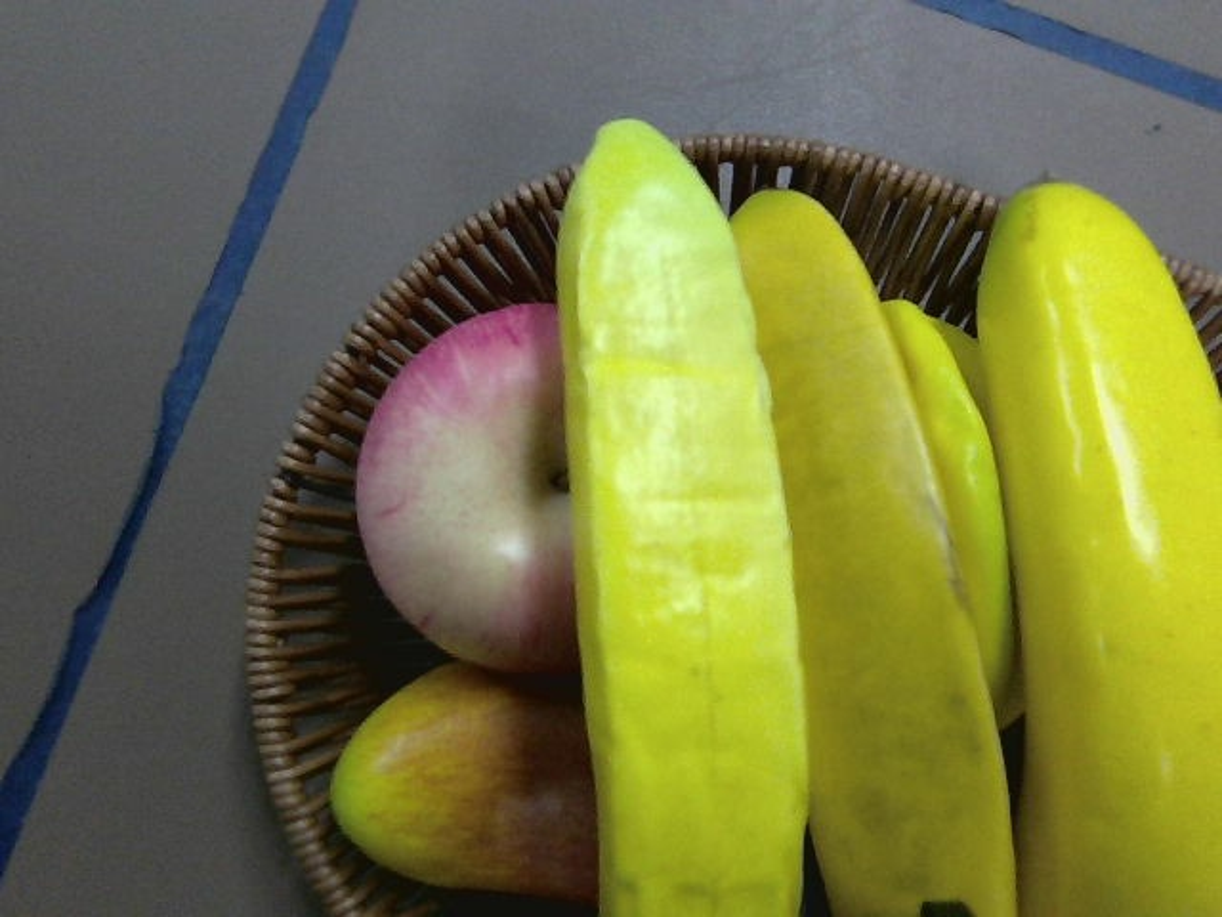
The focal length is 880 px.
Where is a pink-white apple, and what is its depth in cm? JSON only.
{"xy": [461, 469], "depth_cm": 16.8}
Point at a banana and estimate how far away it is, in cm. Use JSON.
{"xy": [1104, 409], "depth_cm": 15.0}
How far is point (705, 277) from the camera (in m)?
0.144
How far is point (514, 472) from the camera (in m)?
0.169
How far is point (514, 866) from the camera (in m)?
0.180
